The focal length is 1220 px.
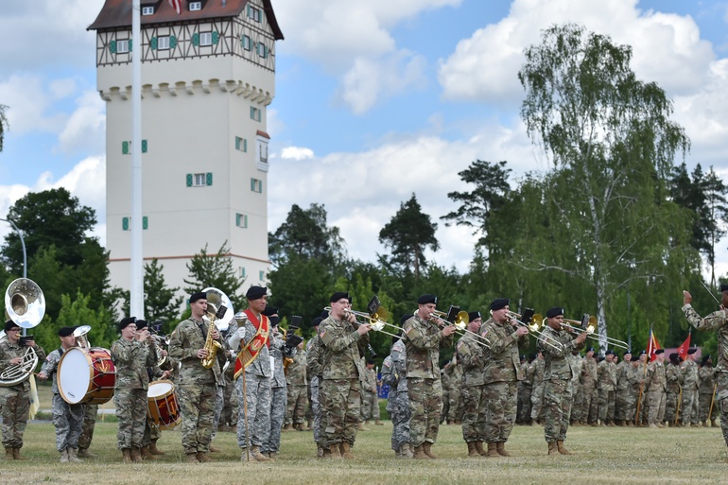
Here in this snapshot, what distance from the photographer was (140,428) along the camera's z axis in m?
16.6

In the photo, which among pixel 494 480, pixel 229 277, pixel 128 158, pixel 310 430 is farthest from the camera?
pixel 128 158

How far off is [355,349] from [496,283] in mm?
34721

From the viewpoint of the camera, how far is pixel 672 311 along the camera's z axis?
54.8m

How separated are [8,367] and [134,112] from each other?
19.4 m

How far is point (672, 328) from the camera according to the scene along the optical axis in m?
71.3

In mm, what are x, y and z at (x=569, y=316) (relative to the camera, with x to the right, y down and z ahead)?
(7872, 2823, 46689)

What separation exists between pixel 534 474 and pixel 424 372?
3732 millimetres

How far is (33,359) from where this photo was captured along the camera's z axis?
57.8ft

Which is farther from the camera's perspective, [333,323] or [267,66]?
[267,66]

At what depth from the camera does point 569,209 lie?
4756 cm

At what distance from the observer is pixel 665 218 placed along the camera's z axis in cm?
4610

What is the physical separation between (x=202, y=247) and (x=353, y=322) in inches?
2206

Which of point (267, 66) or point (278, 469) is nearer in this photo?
point (278, 469)

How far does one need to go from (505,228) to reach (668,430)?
4177 cm

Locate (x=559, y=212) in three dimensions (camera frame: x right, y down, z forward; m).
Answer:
(7.65, -1.19, 47.79)

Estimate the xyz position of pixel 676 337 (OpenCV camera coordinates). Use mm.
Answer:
(18730, 5725, 73018)

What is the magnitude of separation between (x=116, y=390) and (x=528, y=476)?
21.9 feet

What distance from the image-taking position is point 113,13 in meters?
74.6

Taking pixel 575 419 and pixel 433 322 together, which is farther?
pixel 575 419

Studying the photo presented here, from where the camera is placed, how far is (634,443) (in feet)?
66.7

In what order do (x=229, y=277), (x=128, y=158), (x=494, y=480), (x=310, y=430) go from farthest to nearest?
(x=128, y=158)
(x=229, y=277)
(x=310, y=430)
(x=494, y=480)

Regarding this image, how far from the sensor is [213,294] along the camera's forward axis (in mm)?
19077
